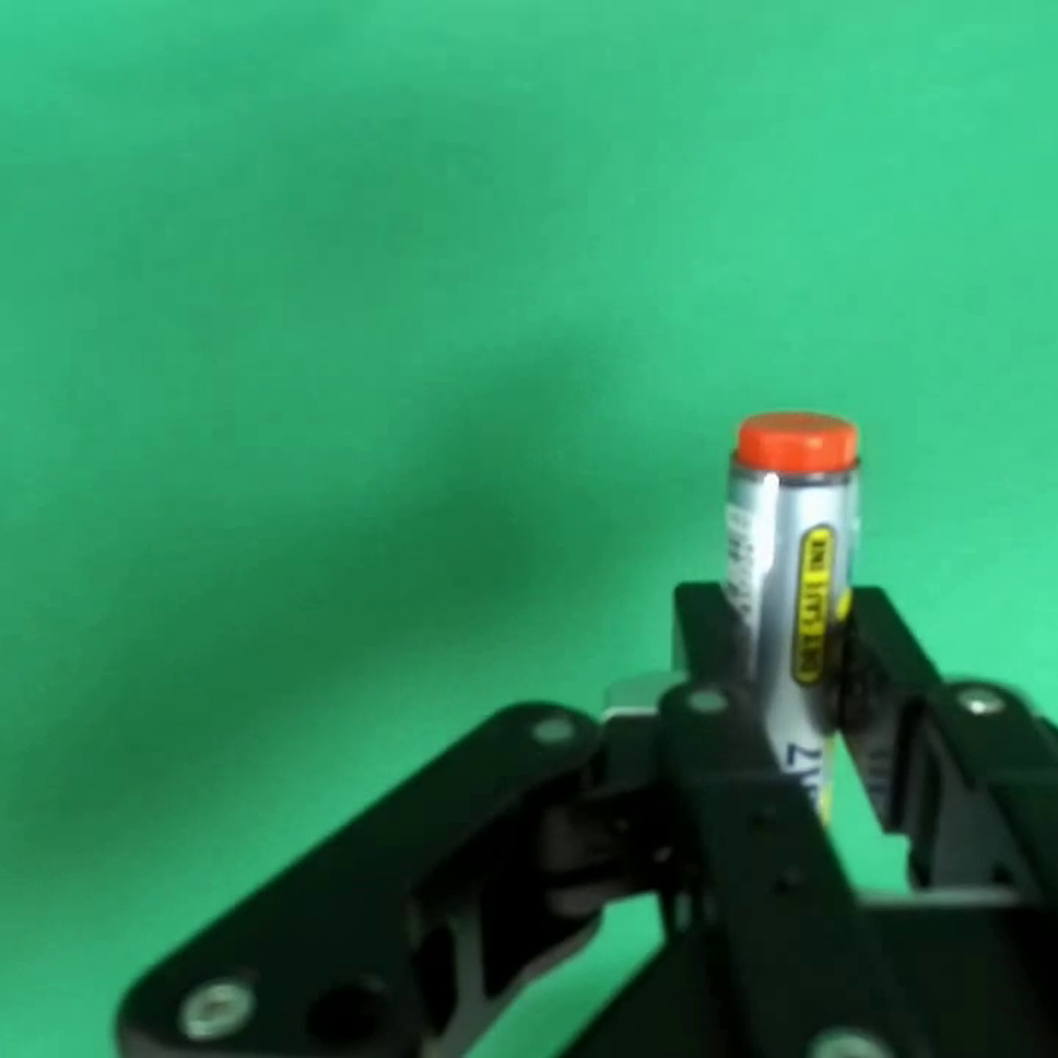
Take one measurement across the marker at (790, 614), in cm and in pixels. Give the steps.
Real size ≈ 1.6 cm
Edges: (736, 614), (844, 614)
Size in pixels = 844 - 736 = 108 px
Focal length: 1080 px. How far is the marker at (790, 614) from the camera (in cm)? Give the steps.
Depth = focal length · real size / size in pixels = 1080 · 1.6 / 108 = 16.0 cm
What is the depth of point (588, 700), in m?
0.278
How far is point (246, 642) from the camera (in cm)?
26.9
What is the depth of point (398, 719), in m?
0.276
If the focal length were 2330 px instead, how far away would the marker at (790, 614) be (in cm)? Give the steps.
Depth = focal length · real size / size in pixels = 2330 · 1.6 / 108 = 34.5 cm
